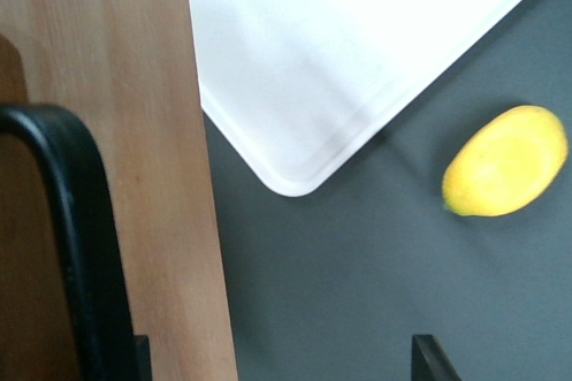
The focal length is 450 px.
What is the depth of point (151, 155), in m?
0.179
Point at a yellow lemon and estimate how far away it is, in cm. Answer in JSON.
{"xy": [515, 155], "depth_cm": 27.5}
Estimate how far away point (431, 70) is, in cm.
31.5
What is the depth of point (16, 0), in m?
0.130
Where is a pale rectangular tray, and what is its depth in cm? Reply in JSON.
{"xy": [330, 16], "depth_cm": 33.4}
